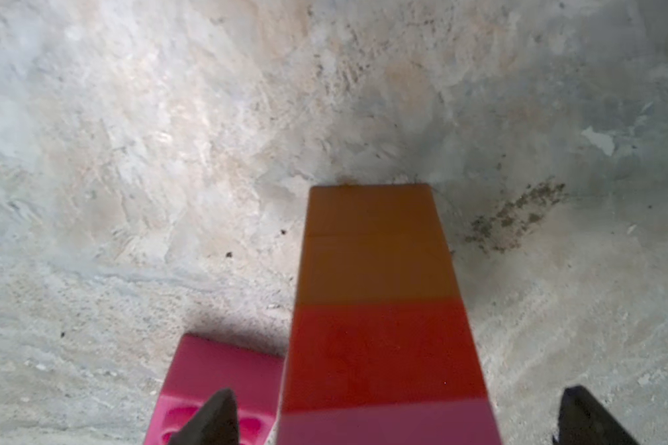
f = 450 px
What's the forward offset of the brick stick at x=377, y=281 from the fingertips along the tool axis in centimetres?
0.7 cm
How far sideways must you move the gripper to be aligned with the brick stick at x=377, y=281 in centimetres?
left 0.3 cm
